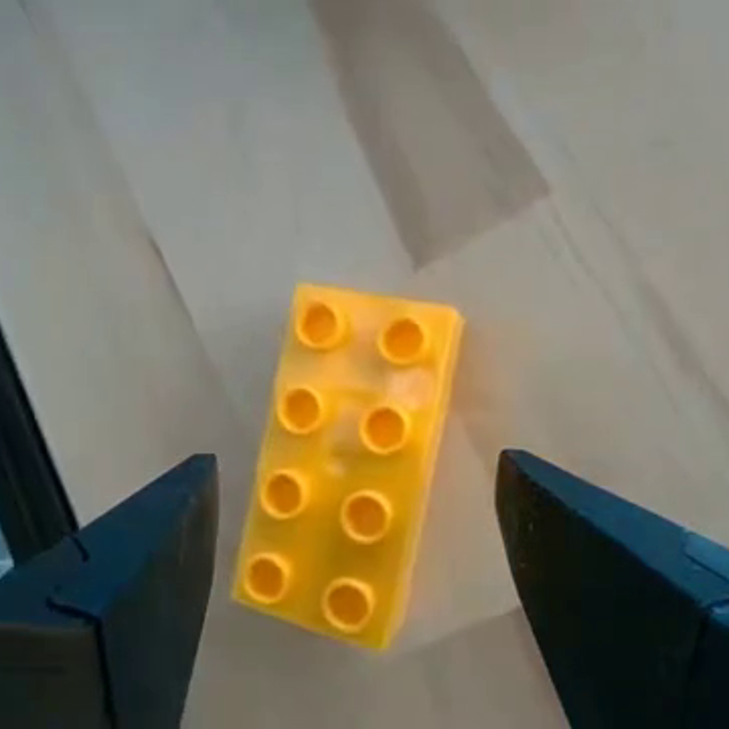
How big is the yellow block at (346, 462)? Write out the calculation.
Physical size ≈ 6.2 cm
Edge pixels: (311, 630), (382, 295)
Apparent size = √((382 − 311)² + (630 − 295)²) = 342 px
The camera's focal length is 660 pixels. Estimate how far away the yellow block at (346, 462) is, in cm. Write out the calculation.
Depth = focal length × physical size / apparent size = 660 × 6.2 / 342 = 12.0 cm
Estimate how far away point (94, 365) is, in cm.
16.1
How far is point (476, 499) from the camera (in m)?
0.130
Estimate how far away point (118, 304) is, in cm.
16.0
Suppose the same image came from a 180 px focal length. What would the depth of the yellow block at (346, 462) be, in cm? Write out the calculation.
Depth = focal length × physical size / apparent size = 180 × 6.2 / 342 = 3.3 cm
